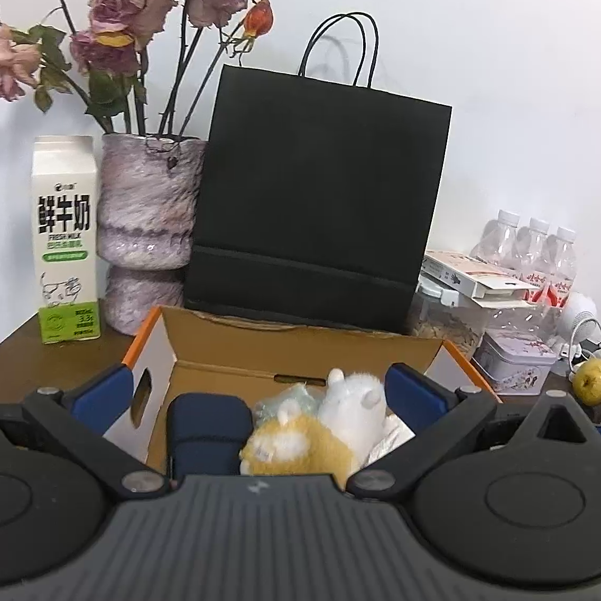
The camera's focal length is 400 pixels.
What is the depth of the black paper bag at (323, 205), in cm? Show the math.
True span ≈ 25.1 cm
Endpoints: (201, 184), (430, 224)
Apparent span = √((430 − 201)² + (224 − 184)²) = 232 px
Depth = focal length × true span / apparent span = 400 × 25.1 / 232 = 43.3 cm
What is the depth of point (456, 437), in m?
0.072
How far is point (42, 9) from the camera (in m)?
0.444
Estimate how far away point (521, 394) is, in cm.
43.6
